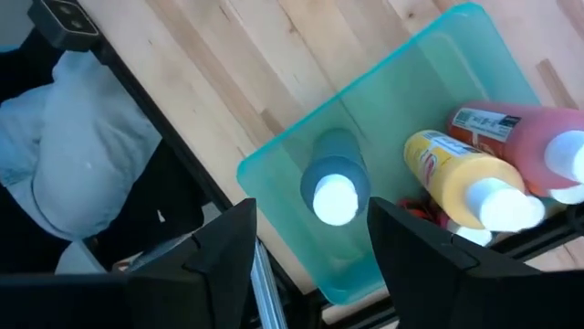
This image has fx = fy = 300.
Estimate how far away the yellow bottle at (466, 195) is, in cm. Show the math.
True size ≈ 4.8 cm
Endpoints: (455, 221), (486, 153)
Size in the image = √((486 - 455)² + (221 - 153)²) = 75 px
Depth = focal length · true size / size in the image = 300 · 4.8 / 75 = 19.2 cm
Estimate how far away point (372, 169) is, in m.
0.33
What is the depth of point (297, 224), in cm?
35.8
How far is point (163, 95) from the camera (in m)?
0.36
